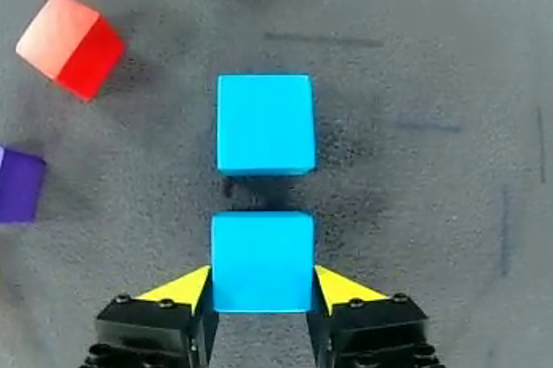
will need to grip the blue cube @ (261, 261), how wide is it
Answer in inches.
Approximately 1.2in.

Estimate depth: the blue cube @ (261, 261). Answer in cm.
9.4cm from the camera.

